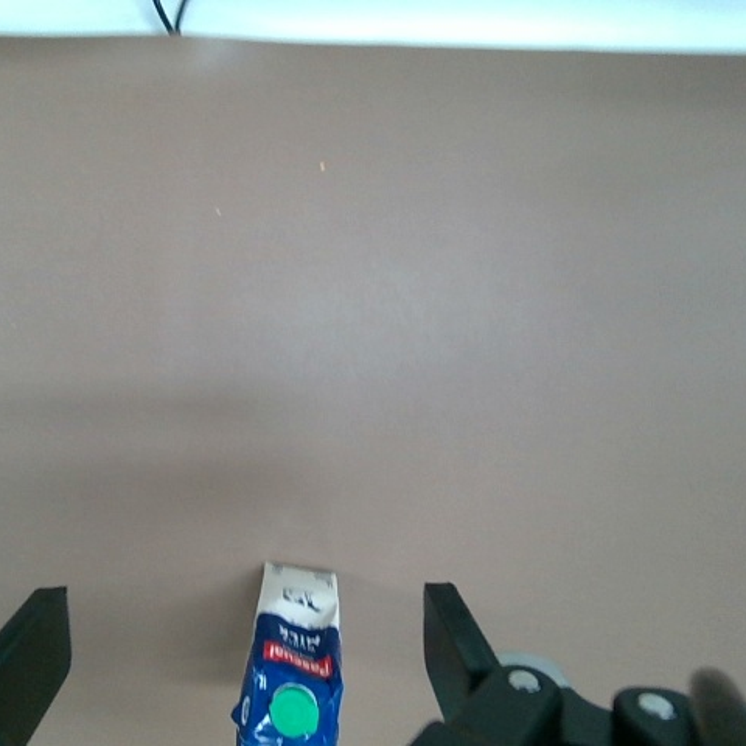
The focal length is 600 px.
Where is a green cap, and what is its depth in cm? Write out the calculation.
Location: (294, 714)
Endpoints: (269, 711), (317, 711)
Size in pixels = 317 - 269 = 48 px
Real size: about 3.5 cm
Depth = focal length * real size / size in pixels = 600 * 3.5 / 48 = 43.8 cm
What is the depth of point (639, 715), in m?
0.093
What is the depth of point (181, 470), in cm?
61.9
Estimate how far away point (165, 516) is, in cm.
62.0
